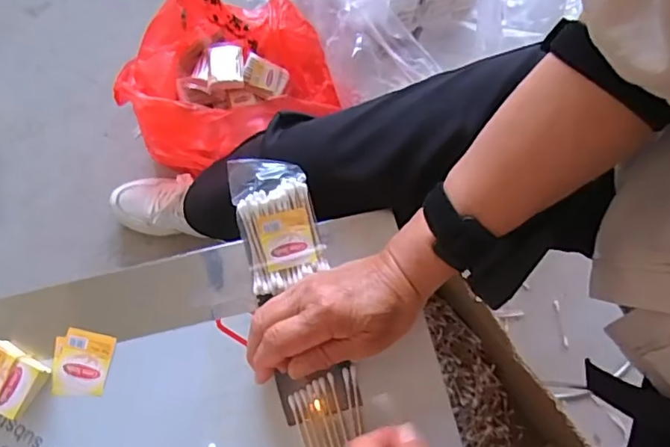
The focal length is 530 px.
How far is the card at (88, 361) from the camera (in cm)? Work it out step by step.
Opposite edges: (81, 329), (81, 395)
Real size ≈ 5.2 cm
Apparent size = 395 - 329 = 66 px
Depth = focal length * real size / apparent size = 530 * 5.2 / 66 = 41.8 cm
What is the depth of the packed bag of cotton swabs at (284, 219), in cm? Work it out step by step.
Opposite edges: (249, 158), (281, 292)
Real size ≈ 10.9 cm
Apparent size = sqrt((281 - 249)^2 + (292 - 158)^2) = 138 px
Depth = focal length * real size / apparent size = 530 * 10.9 / 138 = 41.9 cm
